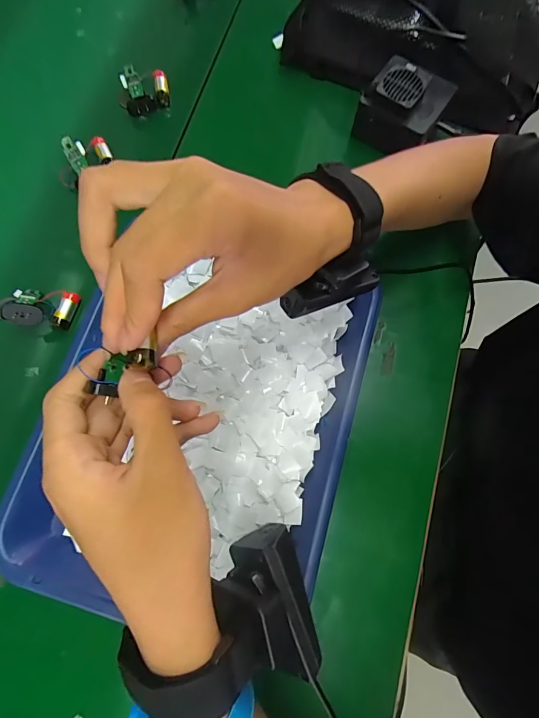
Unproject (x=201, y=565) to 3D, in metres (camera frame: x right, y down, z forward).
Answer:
(-0.030, 0.091, 0.163)

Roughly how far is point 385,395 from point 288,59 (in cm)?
39.7

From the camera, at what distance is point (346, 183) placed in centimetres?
21.5

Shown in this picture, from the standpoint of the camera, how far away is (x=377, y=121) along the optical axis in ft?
1.231

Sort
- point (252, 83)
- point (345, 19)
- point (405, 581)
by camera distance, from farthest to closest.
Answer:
1. point (252, 83)
2. point (345, 19)
3. point (405, 581)

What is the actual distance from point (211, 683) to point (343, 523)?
0.638 feet

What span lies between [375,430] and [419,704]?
275 millimetres

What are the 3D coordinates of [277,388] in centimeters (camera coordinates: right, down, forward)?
(0.7, 2.6, 33.2)

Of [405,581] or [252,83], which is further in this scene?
[252,83]

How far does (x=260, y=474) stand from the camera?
0.312 m

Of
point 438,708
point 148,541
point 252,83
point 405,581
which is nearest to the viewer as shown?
point 148,541

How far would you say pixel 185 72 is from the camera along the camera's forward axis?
539 millimetres

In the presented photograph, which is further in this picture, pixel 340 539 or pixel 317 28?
pixel 317 28

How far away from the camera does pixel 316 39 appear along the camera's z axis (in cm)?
41.2

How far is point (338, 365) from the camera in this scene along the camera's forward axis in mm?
327

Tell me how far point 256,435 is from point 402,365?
6.02 inches

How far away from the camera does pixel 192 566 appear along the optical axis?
15.9 cm

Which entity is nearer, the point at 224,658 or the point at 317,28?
the point at 224,658

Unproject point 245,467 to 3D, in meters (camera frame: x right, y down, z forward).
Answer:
(-0.020, 0.093, 0.315)

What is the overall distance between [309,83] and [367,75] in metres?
0.067

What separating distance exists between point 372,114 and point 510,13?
26.9 centimetres

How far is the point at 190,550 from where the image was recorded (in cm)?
16.2

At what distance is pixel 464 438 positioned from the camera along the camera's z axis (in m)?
0.355
